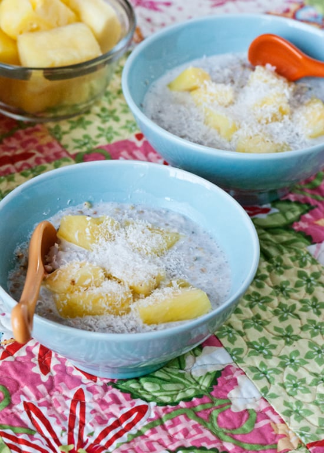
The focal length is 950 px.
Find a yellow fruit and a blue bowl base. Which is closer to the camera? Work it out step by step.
Yellow fruit: pixel (58, 46), depth ≈ 65.2 cm
Blue bowl base: pixel (119, 370), depth ≈ 50.4 cm
Depths: 50.4 < 65.2
Answer: blue bowl base
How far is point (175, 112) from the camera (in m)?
0.66
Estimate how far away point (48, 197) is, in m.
0.56
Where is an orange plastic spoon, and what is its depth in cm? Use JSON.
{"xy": [32, 281], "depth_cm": 47.9}
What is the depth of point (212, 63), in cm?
72.8
